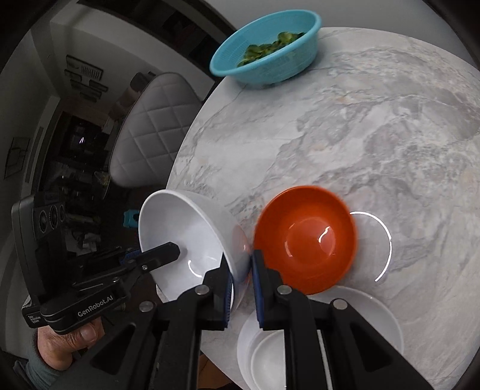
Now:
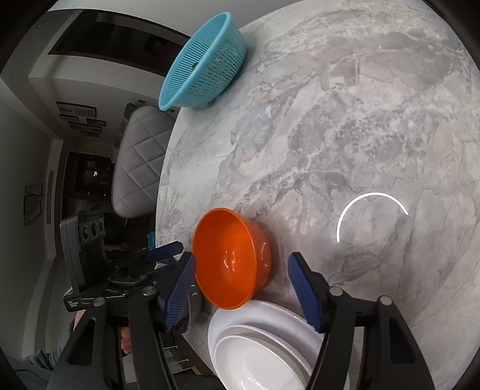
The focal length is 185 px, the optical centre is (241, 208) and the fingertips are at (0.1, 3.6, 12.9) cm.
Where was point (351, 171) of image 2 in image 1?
[413, 182]
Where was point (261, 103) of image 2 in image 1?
[334, 104]
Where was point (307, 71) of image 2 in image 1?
[380, 93]
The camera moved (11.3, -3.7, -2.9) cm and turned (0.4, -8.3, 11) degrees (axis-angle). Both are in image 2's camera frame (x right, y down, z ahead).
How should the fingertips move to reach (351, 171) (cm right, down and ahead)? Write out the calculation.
Match in image 1: (413, 182)
Lens distortion: too large to triangulate
Depth ≈ 14.4 cm
Right of the camera ≈ 10.1 cm
Down from the camera ≈ -3.4 cm
From the fingertips = (right, down, depth) - fingertips = (10.1, -3.4, 14.4) - (0.1, 3.6, 12.9) = (10.0, -7.0, 1.5) cm
Would closing now pinch that exact spot? no
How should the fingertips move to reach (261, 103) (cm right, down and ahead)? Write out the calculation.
Match in image 1: (334, 104)
Lens distortion: too large to triangulate
Depth ≈ 23.3 cm
Right of the camera ≈ 2.9 cm
Down from the camera ≈ -15.0 cm
From the fingertips = (right, down, depth) - fingertips = (2.9, -15.0, 23.3) - (0.1, 3.6, 12.9) = (2.8, -18.6, 10.4) cm
Would closing now pinch that exact spot? no
